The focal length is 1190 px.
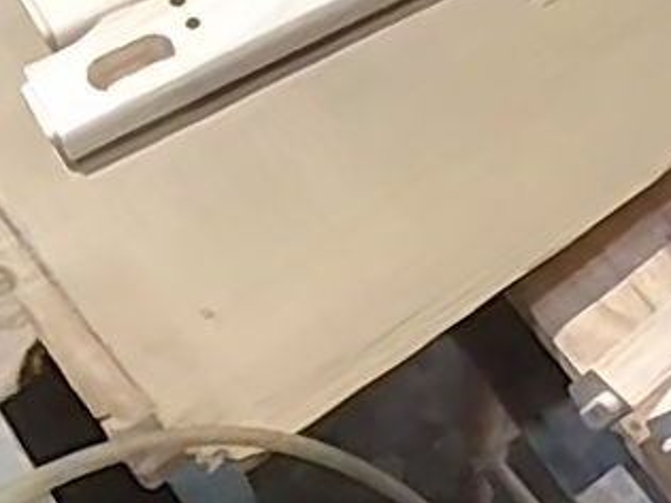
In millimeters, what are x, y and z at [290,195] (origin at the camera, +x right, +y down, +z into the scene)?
(-26, -34, 726)

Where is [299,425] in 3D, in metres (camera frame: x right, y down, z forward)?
(-0.019, 0.095, 0.658)

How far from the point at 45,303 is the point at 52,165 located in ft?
0.312

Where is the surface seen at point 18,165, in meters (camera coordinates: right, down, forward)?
(-0.199, -0.054, 0.768)

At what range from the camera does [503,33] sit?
0.791 meters

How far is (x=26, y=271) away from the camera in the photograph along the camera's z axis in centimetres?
73.4

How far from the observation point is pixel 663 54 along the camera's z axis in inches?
30.66

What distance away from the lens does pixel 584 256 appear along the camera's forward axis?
0.742 meters

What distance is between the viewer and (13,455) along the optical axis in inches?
21.17

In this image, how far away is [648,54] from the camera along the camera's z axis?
778mm

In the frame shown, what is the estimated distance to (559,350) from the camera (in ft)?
2.371

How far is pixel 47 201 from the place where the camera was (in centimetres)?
75.2

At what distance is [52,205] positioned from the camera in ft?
2.464
